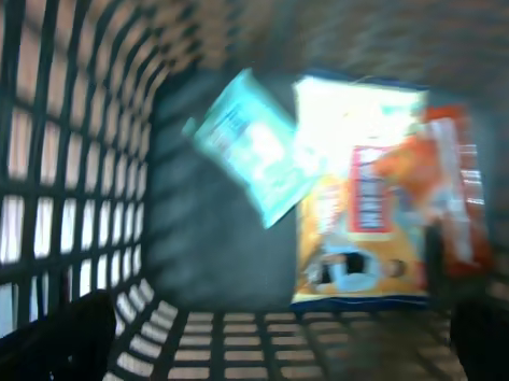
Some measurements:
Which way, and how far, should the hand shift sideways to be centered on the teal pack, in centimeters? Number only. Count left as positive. +3.4
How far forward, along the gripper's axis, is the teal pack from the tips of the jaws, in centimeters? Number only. 23.3
